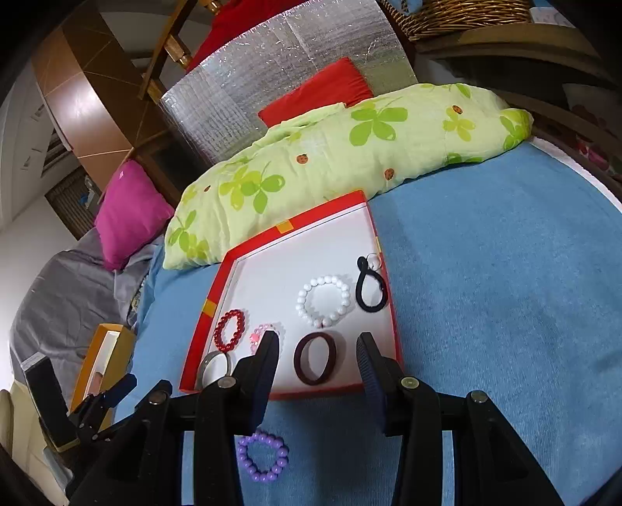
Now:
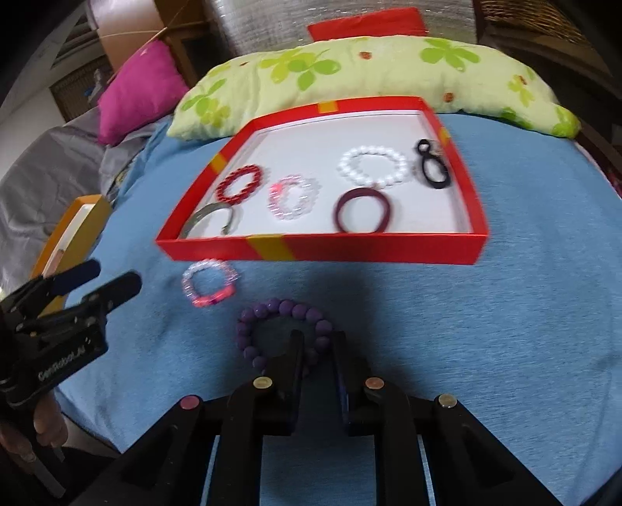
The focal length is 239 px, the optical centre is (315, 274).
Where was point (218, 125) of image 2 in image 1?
[203, 257]
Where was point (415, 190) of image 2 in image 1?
[356, 320]
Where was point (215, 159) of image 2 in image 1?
[206, 305]
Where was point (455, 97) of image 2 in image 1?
[395, 170]
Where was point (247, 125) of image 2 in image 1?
[225, 258]
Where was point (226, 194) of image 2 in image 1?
[221, 340]
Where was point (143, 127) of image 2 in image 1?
[142, 249]
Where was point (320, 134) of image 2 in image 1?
[282, 262]
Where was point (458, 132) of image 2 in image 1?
[401, 218]
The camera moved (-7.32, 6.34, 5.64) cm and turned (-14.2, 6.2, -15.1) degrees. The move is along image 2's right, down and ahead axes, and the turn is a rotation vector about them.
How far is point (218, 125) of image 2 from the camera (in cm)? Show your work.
In image 1: (203, 257)
Lens distortion: too large to triangulate
Depth by eye ~ 35.0 cm
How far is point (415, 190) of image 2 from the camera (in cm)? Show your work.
In image 1: (356, 320)
Lens distortion: too large to triangulate
Depth by eye ~ 17.7 cm
